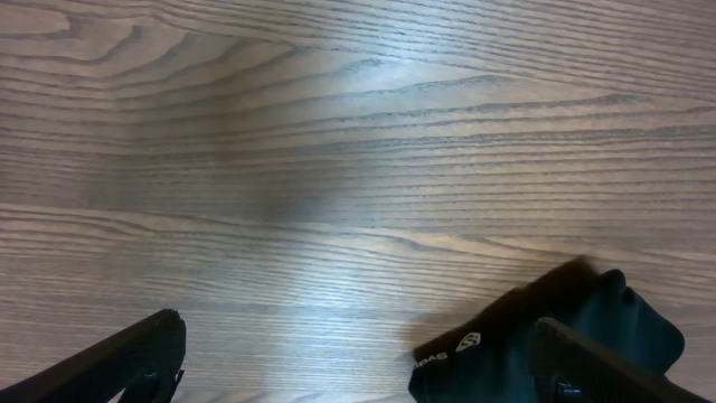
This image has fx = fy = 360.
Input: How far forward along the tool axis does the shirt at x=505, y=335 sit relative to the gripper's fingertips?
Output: 5.9 inches
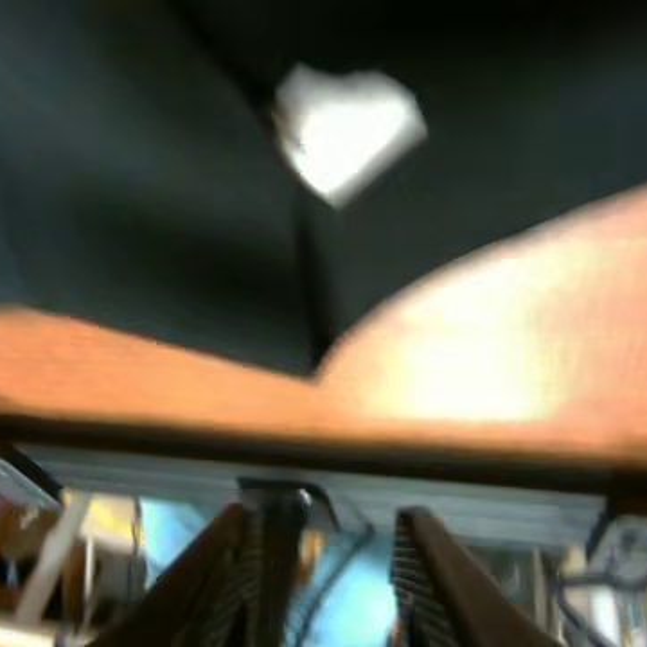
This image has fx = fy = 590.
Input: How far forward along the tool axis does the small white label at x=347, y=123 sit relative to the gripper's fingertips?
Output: 3.5 inches
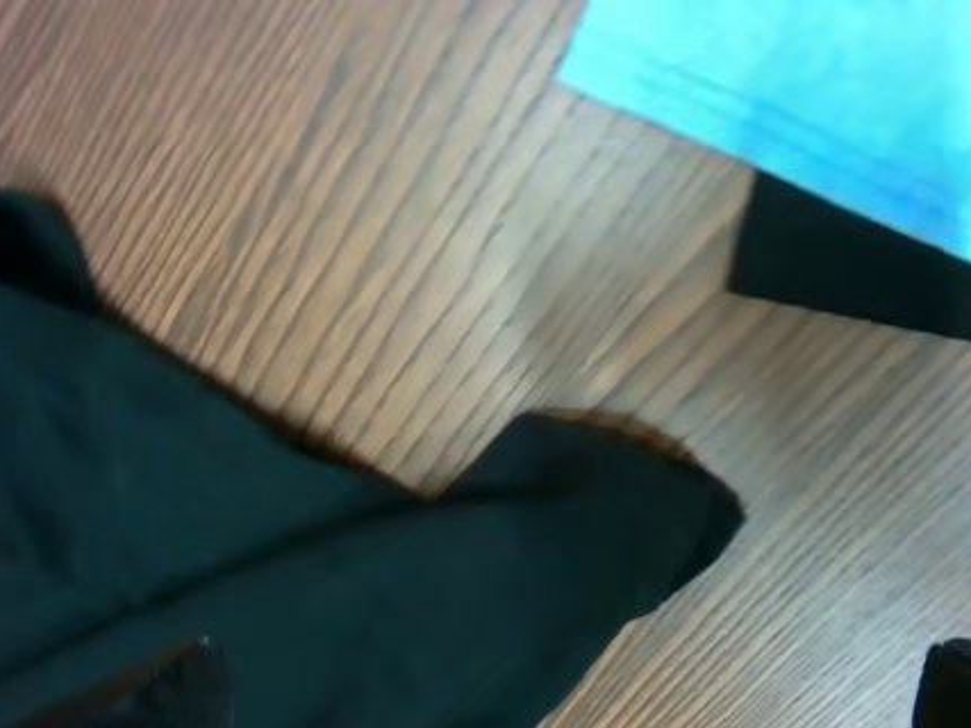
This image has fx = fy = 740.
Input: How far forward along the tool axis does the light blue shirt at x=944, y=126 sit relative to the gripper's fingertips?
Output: 5.6 inches
